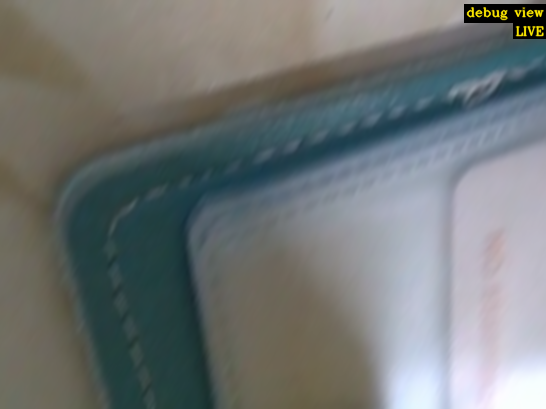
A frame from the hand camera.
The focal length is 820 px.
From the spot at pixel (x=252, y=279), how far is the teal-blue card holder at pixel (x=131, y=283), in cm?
roughly 1.1 centimetres
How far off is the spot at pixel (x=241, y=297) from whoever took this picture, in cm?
roughly 7.6 centimetres
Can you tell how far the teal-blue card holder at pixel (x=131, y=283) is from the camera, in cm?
roughly 7.2 centimetres
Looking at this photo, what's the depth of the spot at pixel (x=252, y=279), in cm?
roughly 7.5 centimetres
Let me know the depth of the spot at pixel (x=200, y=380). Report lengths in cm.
roughly 7.9 centimetres
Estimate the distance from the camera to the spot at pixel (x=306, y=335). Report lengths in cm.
roughly 8.1 centimetres
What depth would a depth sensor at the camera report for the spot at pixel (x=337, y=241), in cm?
roughly 7.8 centimetres
